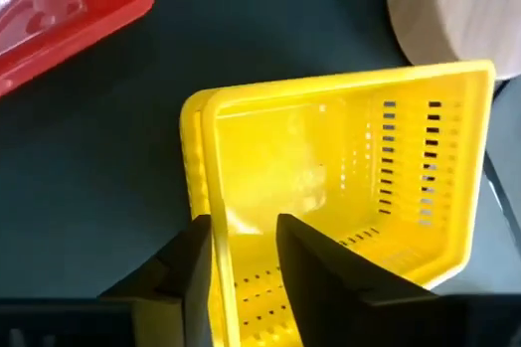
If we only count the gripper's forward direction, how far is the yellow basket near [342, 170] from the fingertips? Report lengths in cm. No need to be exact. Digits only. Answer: 9
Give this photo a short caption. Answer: Gripper over an empty plastic basket
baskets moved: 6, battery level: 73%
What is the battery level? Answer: 73%
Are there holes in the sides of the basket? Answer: Yes, its sides have rows of small holes.
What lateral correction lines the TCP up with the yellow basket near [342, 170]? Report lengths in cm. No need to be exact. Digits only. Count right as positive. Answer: 6
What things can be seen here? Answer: yellow basket, part of a red container, pale rounded object, dark gripper fingers
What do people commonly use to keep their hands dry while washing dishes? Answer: rubber gloves
